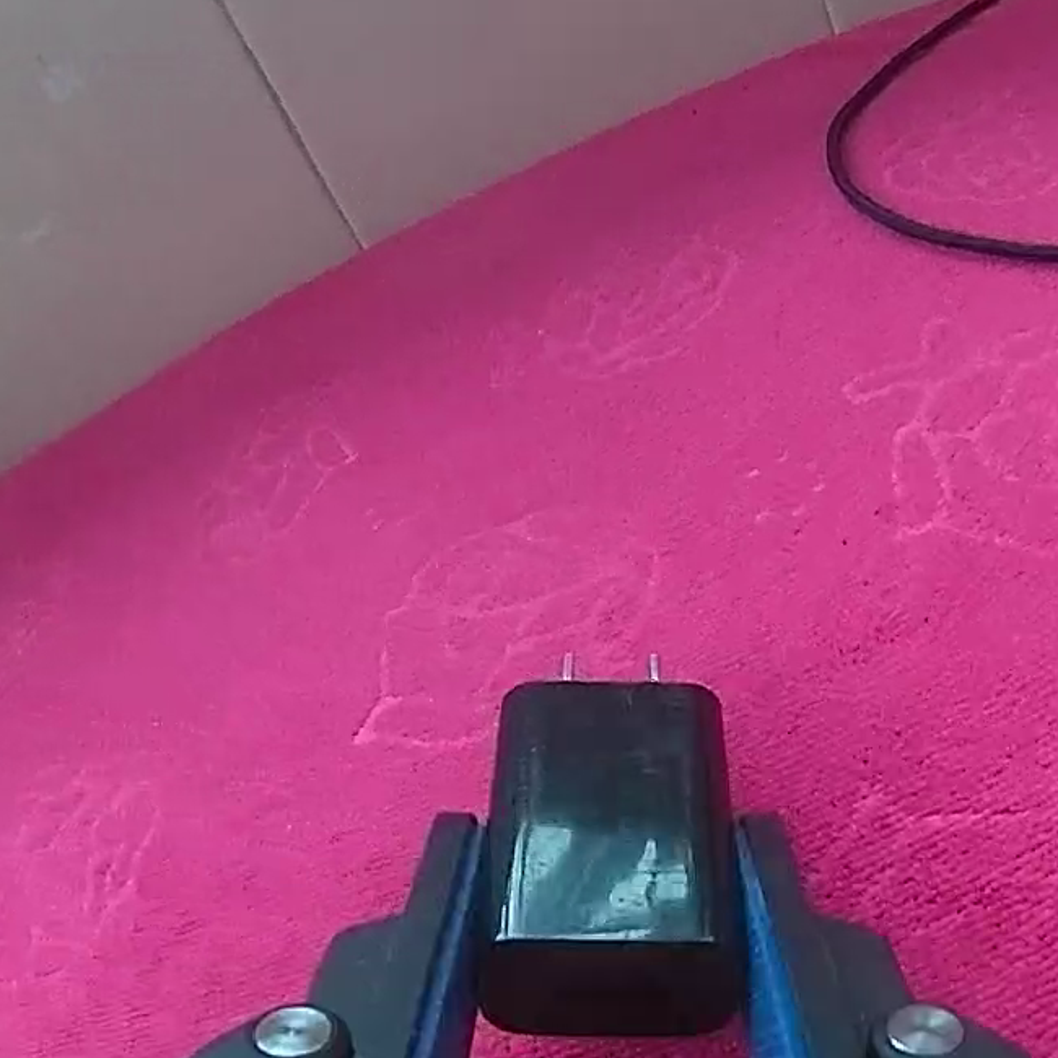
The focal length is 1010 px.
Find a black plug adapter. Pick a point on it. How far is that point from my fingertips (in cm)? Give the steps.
Where the fingertips would meet: pixel (614, 856), depth ~ 12.9 cm
Black plug adapter: pixel (614, 899), depth ~ 10.5 cm
Ahead = object depth - fingertip depth = 10.5 - 12.9 = -2.4 cm
Right of the fingertips ~ 0.0 cm
Down from the fingertips ~ -0.2 cm
Distance = sqrt(ahead**2 + right**2 + down**2) = sqrt((-2.4)**2 + 0.0**2 + (-0.2)**2) = 2.4 cm
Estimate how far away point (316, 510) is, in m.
0.244
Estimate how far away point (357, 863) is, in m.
0.165
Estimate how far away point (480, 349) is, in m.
0.266
